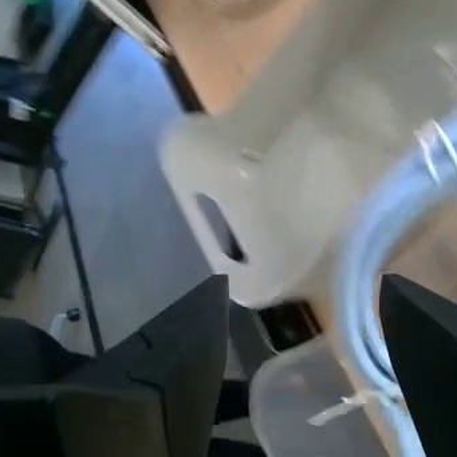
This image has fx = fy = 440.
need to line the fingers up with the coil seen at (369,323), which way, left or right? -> To bring the tool in line with the coil seen at (369,323), nudge it right.
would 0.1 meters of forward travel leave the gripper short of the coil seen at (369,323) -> no
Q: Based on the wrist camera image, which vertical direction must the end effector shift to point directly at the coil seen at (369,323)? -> For pointing at the coil seen at (369,323), the required shift in the wrist image is down.
